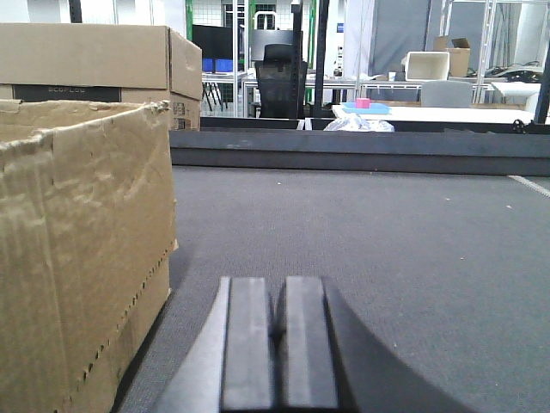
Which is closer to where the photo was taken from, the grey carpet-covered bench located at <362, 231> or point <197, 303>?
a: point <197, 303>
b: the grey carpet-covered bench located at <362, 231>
a

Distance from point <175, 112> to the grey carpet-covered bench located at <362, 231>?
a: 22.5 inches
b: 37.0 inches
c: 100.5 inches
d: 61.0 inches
a

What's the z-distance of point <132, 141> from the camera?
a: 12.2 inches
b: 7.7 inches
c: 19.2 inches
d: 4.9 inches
a

